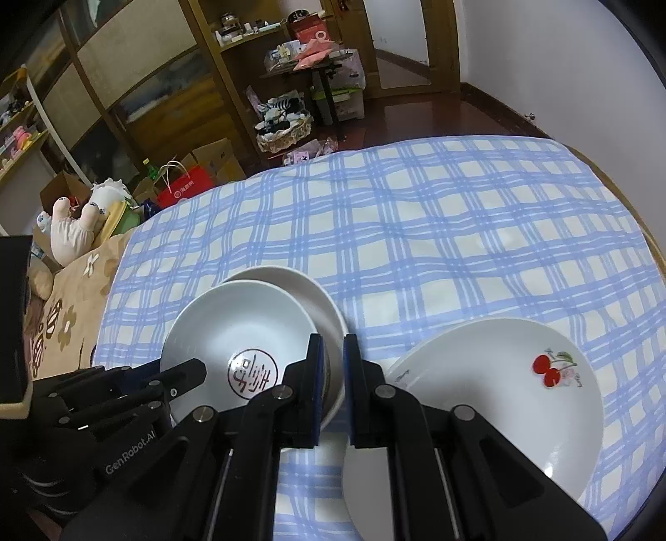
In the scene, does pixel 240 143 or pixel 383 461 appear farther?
pixel 240 143

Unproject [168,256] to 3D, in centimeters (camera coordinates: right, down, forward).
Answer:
(-25.3, -3.1, 33.9)

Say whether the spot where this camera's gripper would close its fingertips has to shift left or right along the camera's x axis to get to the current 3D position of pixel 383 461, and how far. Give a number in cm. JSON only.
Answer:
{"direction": "right", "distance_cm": 3.3}

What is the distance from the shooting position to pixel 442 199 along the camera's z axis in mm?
262

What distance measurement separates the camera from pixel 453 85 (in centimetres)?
140.7

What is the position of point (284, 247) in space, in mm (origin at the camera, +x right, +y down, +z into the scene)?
(-52, -31, 275)

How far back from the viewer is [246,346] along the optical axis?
0.524ft

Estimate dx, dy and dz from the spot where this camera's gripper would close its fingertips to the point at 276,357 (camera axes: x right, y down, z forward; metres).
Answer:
(-0.036, 0.015, 0.026)

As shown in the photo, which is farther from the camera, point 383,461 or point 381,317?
point 381,317

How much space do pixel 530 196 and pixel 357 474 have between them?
0.329 metres

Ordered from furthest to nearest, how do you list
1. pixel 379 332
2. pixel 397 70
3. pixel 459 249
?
pixel 397 70
pixel 459 249
pixel 379 332

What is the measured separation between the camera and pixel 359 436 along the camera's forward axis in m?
0.063

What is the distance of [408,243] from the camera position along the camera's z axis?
237 millimetres

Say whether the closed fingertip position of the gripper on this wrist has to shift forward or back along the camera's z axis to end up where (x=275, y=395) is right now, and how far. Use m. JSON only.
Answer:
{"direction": "back", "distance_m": 0.055}

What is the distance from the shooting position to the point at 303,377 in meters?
0.087

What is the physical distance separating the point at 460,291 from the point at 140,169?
5.560 feet

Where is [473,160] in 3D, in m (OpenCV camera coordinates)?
(0.190, -0.156, 0.282)

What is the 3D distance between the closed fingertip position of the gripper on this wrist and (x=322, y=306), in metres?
0.033

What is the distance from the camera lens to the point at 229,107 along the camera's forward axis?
970 mm

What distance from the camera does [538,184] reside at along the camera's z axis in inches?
9.22

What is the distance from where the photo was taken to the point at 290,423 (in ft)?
0.218

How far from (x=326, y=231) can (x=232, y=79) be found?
1126mm

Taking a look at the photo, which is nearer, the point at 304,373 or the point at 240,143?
the point at 304,373

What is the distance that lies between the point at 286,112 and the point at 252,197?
990 mm

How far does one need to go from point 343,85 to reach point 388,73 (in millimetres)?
648

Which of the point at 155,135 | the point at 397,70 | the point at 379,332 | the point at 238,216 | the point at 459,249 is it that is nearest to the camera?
the point at 379,332

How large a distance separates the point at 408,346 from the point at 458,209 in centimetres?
16.3
